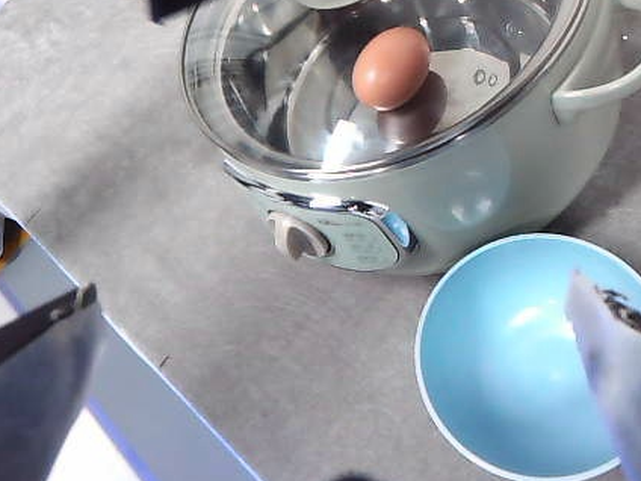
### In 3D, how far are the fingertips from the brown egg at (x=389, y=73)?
Approximately 0.297m.

